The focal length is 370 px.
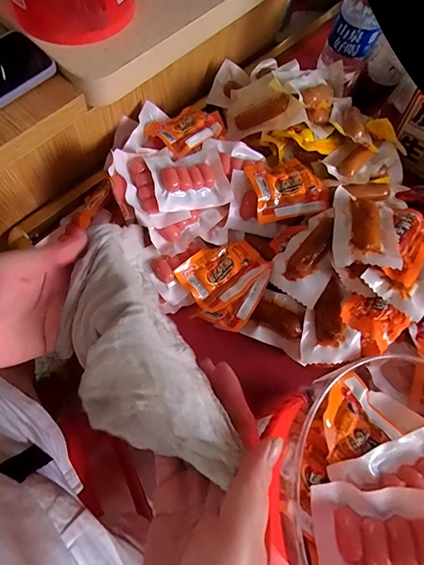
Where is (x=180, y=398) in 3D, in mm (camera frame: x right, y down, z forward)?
(-21, 71, 239)

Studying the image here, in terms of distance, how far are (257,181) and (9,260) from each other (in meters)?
0.272

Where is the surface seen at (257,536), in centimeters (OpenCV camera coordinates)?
(2.3, 13.5, 21.7)

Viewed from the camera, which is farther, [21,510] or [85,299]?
[21,510]

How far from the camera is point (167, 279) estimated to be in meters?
0.389

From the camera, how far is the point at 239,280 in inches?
15.85

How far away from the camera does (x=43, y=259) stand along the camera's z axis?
0.248 m

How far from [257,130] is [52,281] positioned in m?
0.318

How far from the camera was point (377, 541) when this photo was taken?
266 millimetres

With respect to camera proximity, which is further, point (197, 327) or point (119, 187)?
point (197, 327)

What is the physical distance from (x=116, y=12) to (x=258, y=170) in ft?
0.745

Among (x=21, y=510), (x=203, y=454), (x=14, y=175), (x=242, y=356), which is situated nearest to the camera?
(x=203, y=454)

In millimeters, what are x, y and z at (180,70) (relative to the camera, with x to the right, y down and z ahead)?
(-40, -272, 444)

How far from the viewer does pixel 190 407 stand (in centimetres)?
24.1

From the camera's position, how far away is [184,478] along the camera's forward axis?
0.877 feet

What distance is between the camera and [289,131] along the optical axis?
1.395 feet

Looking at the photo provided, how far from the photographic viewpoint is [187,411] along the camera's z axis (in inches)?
9.48

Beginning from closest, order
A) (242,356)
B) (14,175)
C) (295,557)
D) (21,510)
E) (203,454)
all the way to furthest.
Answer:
(203,454) < (295,557) < (21,510) < (14,175) < (242,356)

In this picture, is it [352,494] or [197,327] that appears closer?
[352,494]

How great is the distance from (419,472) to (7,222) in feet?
1.433

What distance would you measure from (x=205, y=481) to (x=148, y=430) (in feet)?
0.163

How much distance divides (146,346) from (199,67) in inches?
16.33

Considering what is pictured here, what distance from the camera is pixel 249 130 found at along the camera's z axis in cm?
46.5
